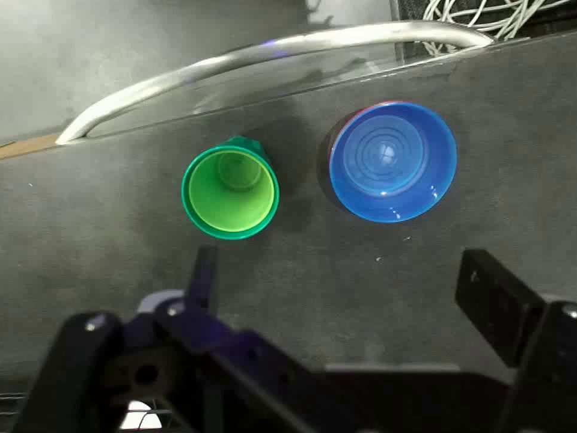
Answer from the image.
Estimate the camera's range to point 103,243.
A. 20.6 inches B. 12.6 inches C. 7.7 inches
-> A
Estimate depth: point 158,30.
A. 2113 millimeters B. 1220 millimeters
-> B
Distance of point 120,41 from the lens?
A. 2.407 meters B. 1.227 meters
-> B
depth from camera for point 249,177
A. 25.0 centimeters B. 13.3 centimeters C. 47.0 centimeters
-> C
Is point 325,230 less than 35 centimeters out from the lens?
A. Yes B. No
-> B
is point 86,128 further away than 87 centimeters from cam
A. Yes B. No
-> B
